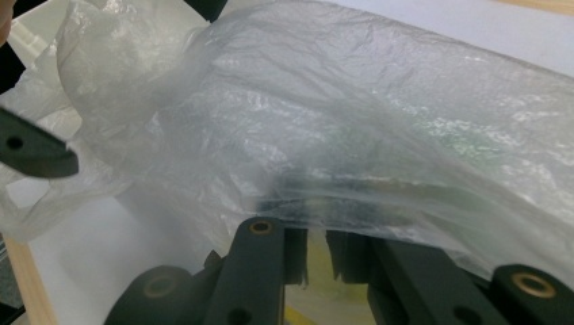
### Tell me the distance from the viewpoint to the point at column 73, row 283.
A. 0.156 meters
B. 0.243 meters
B

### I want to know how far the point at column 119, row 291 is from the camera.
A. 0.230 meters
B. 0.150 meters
A

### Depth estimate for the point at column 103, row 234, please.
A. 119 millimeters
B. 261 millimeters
B

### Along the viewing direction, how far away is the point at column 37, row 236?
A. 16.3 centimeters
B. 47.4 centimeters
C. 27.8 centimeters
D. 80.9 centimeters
C

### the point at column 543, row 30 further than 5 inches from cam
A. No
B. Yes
B

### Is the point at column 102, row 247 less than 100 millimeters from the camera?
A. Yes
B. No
B

